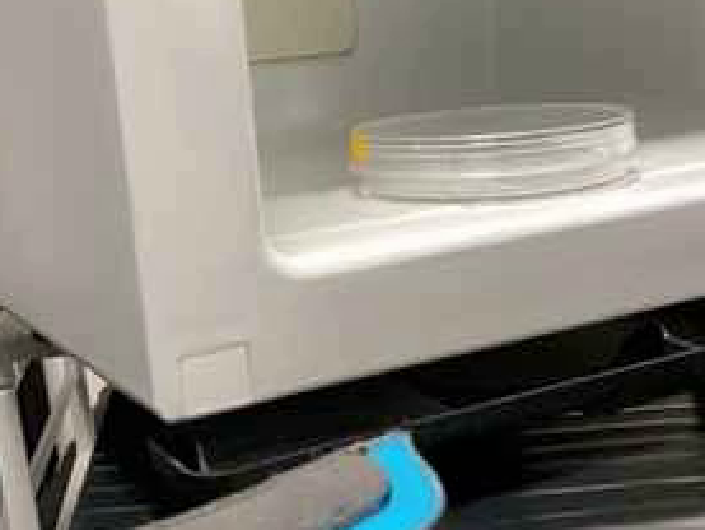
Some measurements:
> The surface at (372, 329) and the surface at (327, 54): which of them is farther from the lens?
surface at (327, 54)
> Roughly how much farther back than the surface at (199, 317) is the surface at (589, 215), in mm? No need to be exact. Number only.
55
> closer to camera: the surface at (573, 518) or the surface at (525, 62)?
surface at (573, 518)
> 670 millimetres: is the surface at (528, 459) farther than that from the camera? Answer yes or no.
No.
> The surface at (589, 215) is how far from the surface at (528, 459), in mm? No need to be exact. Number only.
77
